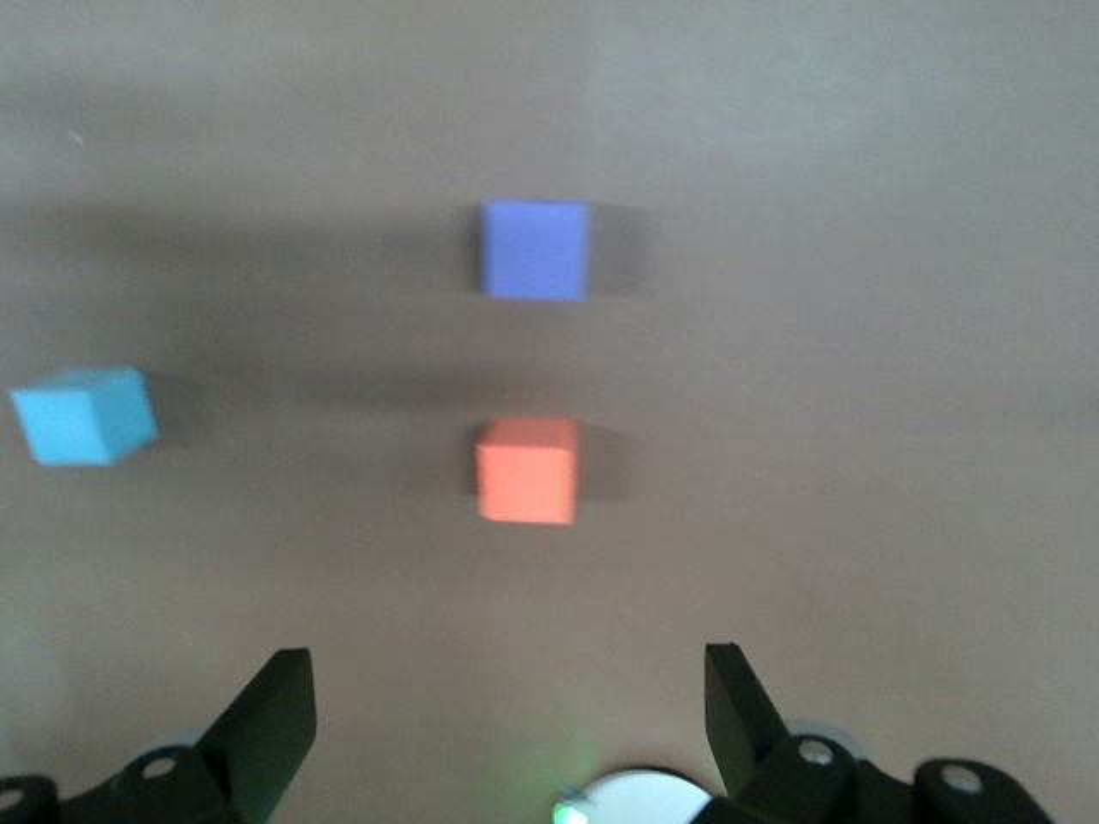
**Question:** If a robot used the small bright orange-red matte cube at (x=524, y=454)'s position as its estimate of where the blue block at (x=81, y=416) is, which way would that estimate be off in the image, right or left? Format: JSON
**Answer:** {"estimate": "right"}

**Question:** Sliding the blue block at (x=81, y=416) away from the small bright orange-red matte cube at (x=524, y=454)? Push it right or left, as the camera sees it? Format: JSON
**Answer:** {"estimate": "left"}

